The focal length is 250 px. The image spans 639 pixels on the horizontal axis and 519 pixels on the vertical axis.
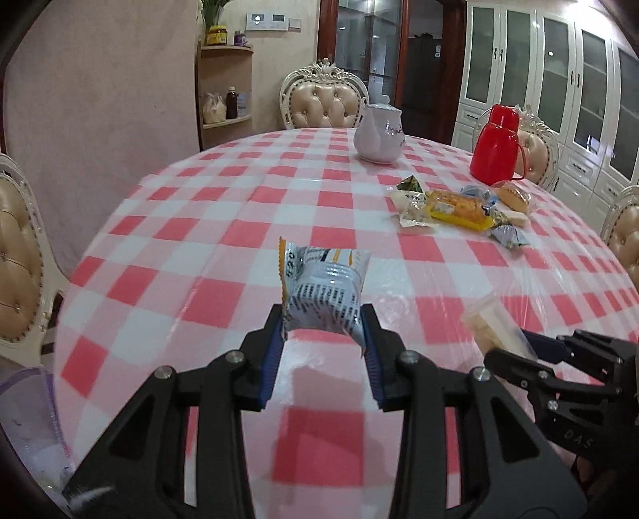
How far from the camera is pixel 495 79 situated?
1480 millimetres

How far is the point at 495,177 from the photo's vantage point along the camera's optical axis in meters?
0.53

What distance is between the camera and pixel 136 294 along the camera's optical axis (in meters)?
0.20

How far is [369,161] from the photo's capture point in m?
0.56

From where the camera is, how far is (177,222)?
1.031ft

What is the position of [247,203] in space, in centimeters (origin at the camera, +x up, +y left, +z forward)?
(7.5, 11.7, 36.8)

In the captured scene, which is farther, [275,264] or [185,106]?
[185,106]

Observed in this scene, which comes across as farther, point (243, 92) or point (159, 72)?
point (243, 92)

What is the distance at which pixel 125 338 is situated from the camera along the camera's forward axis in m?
0.16

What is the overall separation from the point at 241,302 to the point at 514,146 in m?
0.72

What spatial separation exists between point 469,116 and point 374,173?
7.373 ft

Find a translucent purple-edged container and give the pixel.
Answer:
(32, 407)

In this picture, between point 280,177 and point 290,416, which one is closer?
point 290,416

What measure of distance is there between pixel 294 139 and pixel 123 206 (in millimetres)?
541

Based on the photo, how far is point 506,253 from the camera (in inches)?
11.76

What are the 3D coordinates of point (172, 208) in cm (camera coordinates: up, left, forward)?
(7.0, 24.8, 34.9)

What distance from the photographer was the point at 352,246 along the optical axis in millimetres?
292

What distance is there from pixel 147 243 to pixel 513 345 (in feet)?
1.35
